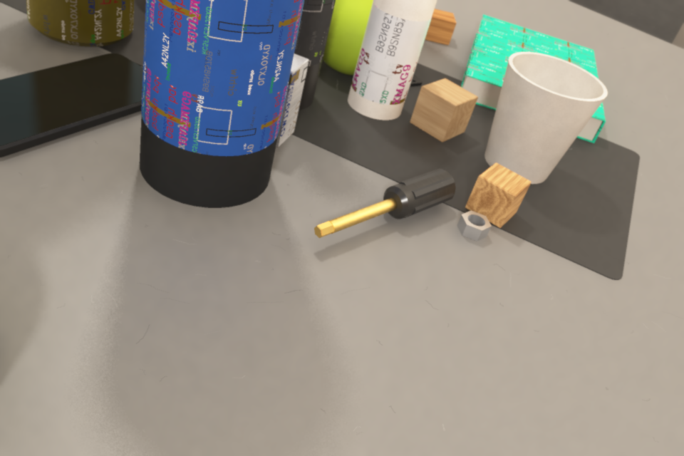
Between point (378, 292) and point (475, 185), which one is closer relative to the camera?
point (378, 292)

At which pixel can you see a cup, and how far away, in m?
(540,113), 0.481 m

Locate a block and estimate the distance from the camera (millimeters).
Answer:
[498, 194], 456 millimeters

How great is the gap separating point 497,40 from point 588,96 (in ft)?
0.725

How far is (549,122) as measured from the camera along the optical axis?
484mm

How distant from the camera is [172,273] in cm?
35.9

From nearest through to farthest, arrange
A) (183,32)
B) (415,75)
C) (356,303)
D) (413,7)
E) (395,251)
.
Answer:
1. (183,32)
2. (356,303)
3. (395,251)
4. (413,7)
5. (415,75)

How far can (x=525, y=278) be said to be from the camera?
0.429 metres

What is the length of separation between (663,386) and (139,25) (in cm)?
51.5

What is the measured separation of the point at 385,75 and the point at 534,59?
122 millimetres

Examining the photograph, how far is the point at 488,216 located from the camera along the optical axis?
0.468 m

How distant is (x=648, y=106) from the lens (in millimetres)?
731

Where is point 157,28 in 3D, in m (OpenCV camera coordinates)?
(-0.101, -0.109, 0.351)

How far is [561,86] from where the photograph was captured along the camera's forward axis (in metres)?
0.534

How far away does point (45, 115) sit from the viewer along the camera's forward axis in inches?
17.13

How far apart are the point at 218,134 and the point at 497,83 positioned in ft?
1.102

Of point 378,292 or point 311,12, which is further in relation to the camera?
point 311,12

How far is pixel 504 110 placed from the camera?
1.657 ft

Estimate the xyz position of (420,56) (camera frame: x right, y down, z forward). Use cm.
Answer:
(8.5, -18.4, 69.2)
